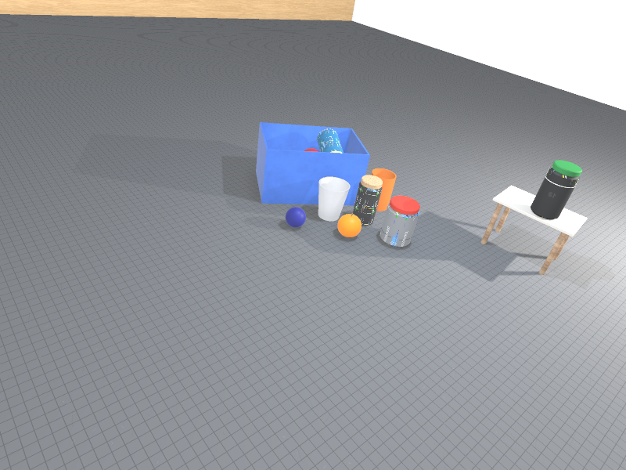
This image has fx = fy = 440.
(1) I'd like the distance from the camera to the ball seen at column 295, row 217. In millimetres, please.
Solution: 1172 millimeters
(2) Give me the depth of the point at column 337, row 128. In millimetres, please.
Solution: 1410 millimeters
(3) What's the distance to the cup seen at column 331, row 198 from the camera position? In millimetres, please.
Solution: 1209 millimeters
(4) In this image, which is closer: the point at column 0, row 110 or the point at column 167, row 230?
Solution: the point at column 167, row 230
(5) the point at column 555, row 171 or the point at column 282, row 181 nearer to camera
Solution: the point at column 555, row 171
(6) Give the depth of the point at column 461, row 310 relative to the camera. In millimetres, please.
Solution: 1024 millimeters
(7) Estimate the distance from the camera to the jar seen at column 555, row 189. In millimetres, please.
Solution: 1096 millimeters
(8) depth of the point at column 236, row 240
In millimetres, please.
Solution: 1121 millimeters
